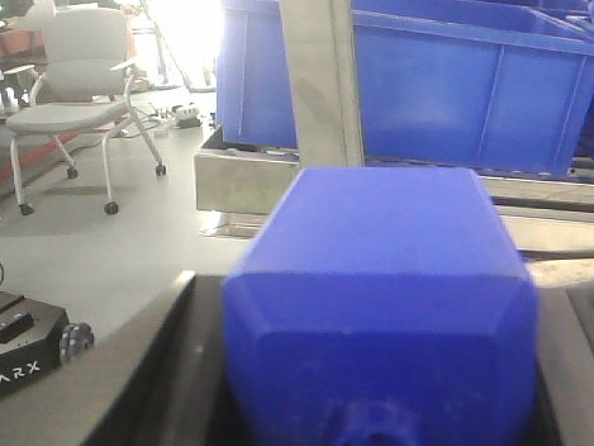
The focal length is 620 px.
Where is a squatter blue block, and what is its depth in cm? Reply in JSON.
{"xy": [380, 303], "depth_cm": 7.8}
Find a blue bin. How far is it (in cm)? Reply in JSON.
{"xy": [470, 84], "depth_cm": 73.2}
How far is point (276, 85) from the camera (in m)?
0.69
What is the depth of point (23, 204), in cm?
267.1
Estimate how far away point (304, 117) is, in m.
0.61
